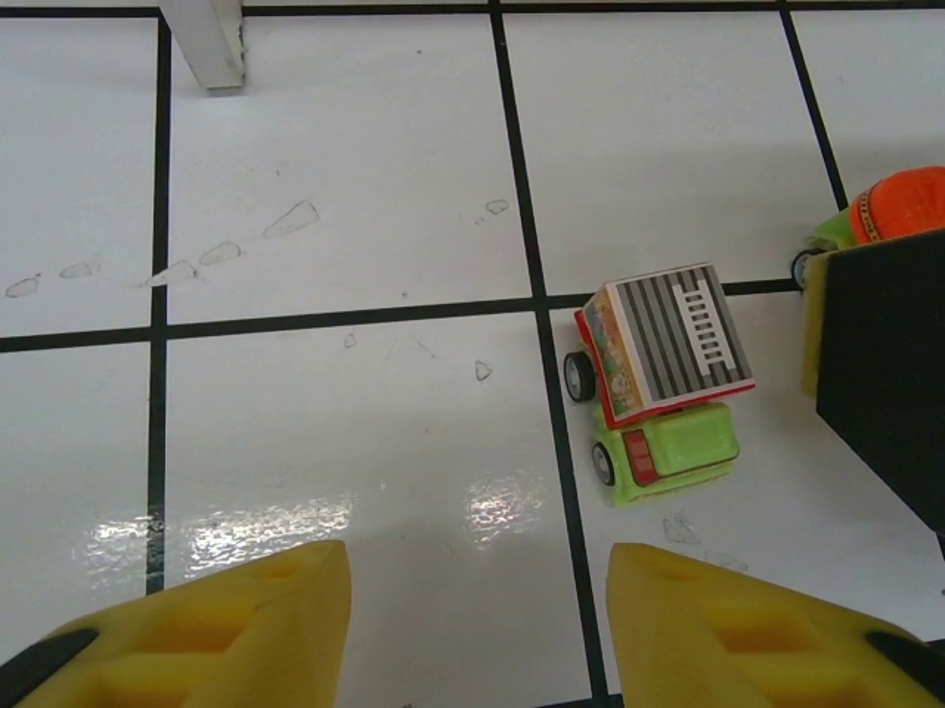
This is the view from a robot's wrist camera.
The distance from the fingertips to the white shelf leg is 0.144 m.
